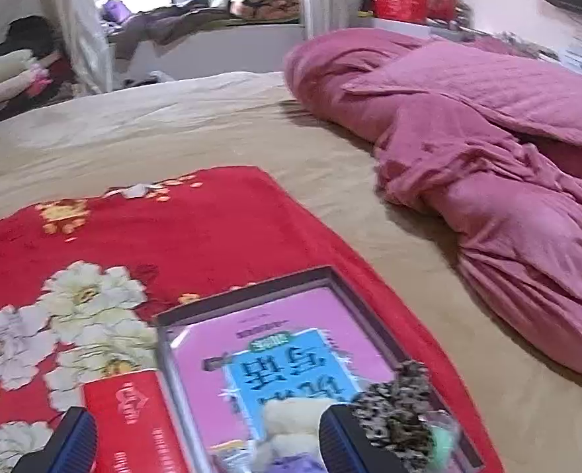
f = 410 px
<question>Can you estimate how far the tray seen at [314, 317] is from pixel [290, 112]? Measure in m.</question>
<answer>0.89</answer>
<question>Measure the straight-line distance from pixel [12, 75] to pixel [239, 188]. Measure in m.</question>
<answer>1.55</answer>
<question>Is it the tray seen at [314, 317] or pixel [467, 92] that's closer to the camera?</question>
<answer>tray seen at [314, 317]</answer>
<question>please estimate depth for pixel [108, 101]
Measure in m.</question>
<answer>1.48</answer>
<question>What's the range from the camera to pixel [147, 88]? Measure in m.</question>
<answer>1.62</answer>
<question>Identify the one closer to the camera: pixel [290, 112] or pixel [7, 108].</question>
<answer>pixel [290, 112]</answer>
